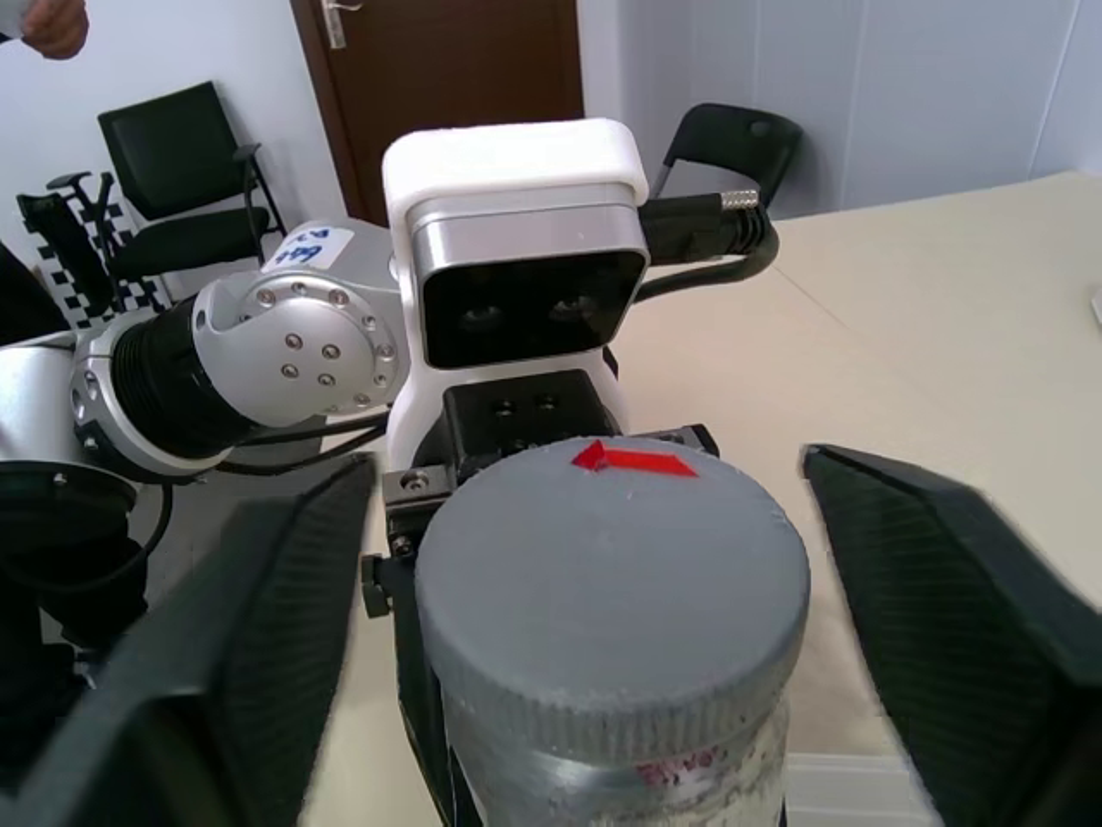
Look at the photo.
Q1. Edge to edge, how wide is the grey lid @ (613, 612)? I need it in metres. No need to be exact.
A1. About 0.04 m across.

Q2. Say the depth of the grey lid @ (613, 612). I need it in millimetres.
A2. About 75 mm.

